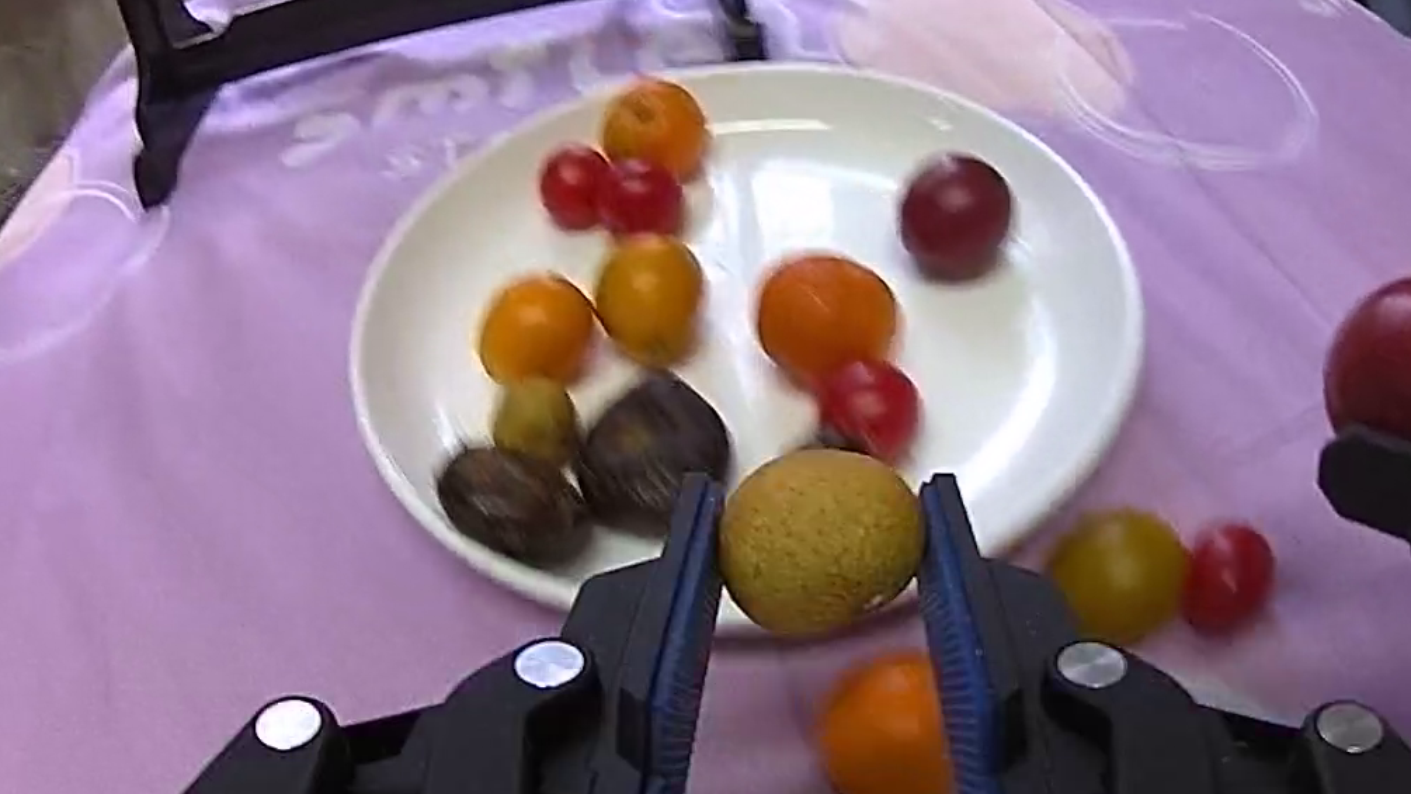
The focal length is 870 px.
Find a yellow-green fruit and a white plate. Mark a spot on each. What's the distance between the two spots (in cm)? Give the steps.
Yellow-green fruit: at (824, 534), depth ≈ 11.1 cm
White plate: at (1019, 357), depth ≈ 27.7 cm
Gap in the image plane ≈ 6.6 cm
Depth gap = 27.7 − 11.1 = 16.6 cm
Total distance = √(gap in the image plane² + depth gap²) = √(6.6² + 16.6²) = 17.9 cm
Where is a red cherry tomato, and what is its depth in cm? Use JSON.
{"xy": [1230, 567], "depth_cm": 20.0}
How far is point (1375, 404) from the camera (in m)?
0.12
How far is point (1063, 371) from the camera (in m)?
0.26
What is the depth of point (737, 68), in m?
0.37
